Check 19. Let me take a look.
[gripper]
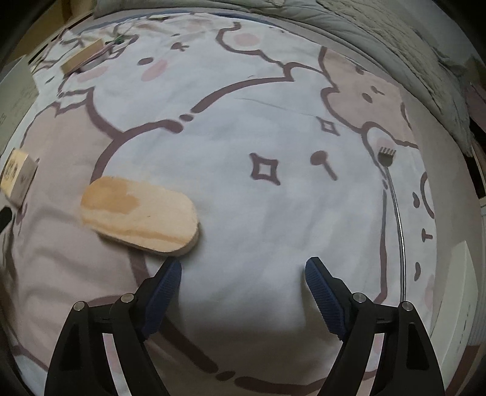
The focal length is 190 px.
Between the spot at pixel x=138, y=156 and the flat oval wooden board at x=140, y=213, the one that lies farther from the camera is the spot at pixel x=138, y=156.
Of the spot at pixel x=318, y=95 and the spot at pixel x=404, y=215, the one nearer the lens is the spot at pixel x=404, y=215.
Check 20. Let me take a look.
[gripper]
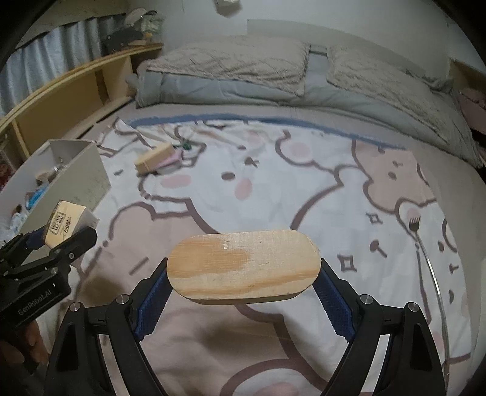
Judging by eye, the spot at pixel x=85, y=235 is 11.6 cm from the camera.
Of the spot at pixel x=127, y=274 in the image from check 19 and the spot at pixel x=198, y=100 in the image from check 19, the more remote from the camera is the spot at pixel x=198, y=100 in the image from check 19.
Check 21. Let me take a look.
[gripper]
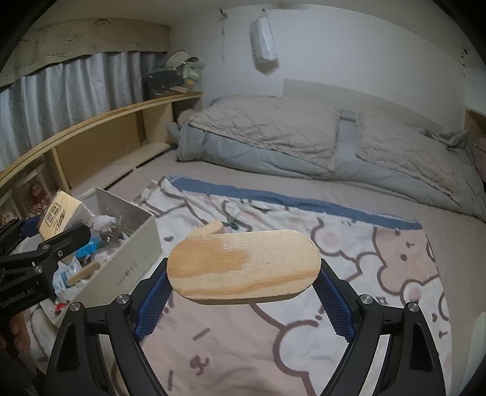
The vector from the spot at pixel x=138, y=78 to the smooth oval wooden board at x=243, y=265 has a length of 134.1 cm.
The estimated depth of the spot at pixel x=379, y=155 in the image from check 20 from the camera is 36.2 cm.
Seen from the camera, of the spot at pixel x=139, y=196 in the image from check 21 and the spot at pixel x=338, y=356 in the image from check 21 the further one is the spot at pixel x=139, y=196 in the image from check 21.
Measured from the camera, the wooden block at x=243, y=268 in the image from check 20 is 9.3 cm away.
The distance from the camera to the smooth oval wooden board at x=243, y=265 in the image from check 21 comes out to 9.4 cm.
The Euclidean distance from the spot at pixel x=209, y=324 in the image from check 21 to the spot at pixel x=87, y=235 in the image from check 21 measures 24.6 cm.
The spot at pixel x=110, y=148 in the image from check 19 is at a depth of 12.9 cm.
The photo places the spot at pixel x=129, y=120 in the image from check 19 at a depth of 14.1 cm.
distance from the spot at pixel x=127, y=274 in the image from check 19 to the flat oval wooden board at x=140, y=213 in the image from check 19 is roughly 4.6 cm
